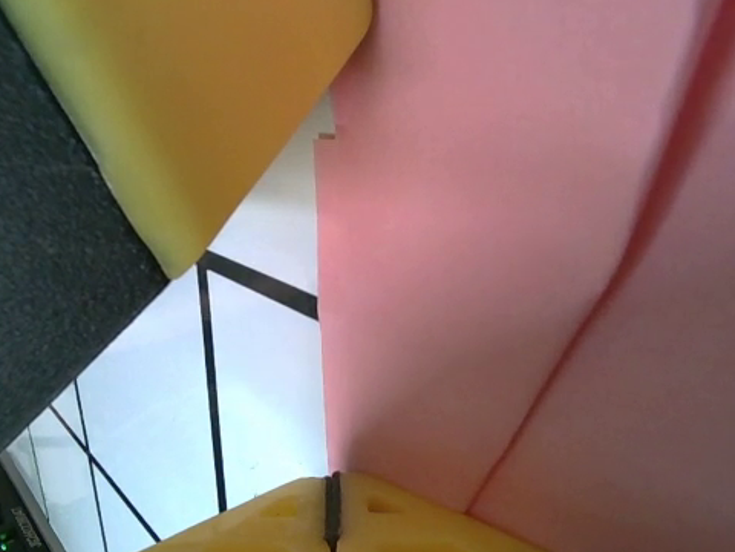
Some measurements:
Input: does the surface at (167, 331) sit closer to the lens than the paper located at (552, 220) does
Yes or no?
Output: no
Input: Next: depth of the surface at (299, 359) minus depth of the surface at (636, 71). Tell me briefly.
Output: 46 mm.
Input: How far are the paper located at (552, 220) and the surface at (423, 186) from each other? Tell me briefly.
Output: I'd say 17 mm.
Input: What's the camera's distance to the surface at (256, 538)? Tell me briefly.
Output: Estimated at 70 mm.
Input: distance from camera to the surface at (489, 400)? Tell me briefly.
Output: Depth: 71 mm.
